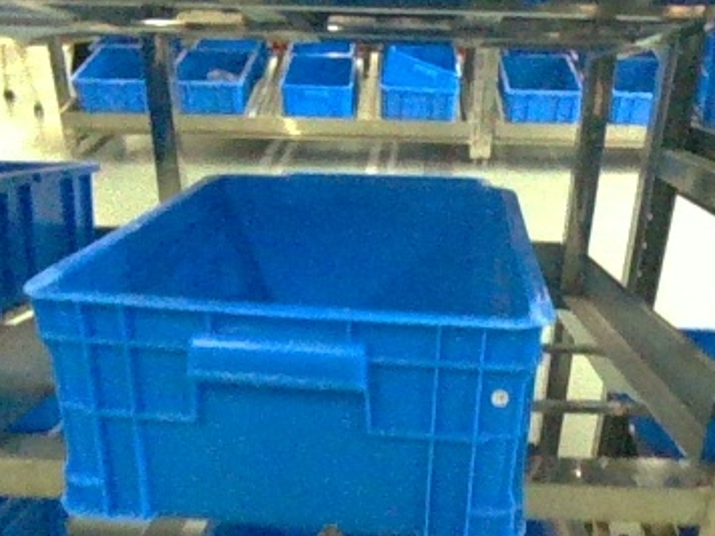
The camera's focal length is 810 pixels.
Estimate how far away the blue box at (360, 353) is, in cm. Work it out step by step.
Physical size: about 30.6 cm
Opposite edges: (39, 326), (535, 369)
Size in pixels = sqrt((535 - 39)^2 + (369 - 326)^2) = 498 px
Distance = focal length * physical size / size in pixels = 810 * 30.6 / 498 = 49.8 cm
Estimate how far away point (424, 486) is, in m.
0.520
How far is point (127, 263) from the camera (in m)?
0.618
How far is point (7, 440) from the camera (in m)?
0.679
